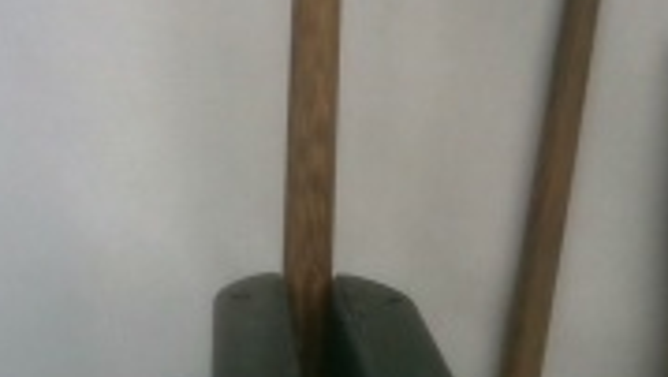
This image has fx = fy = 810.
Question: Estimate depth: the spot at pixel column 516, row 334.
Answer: 0.136 metres

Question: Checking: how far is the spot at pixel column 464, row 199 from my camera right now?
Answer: 0.141 metres

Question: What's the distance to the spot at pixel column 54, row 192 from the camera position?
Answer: 0.138 metres

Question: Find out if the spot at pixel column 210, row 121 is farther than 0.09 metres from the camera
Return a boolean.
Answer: true

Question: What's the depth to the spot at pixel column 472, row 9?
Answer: 0.147 metres

